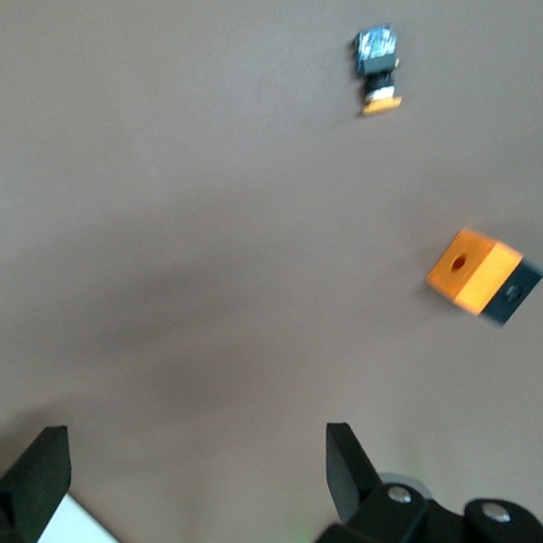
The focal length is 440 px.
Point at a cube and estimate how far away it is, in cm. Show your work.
Pixel: (479, 273)
Endpoints: (447, 249), (521, 303)
Span in pixels = sqrt((521 - 447)^2 + (303 - 249)^2) = 92 px
Real span: about 9.5 cm
Depth = focal length * real span / span in pixels = 440 * 9.5 / 92 = 45.4 cm
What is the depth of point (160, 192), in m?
0.506
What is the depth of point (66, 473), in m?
0.154
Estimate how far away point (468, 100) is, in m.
0.468
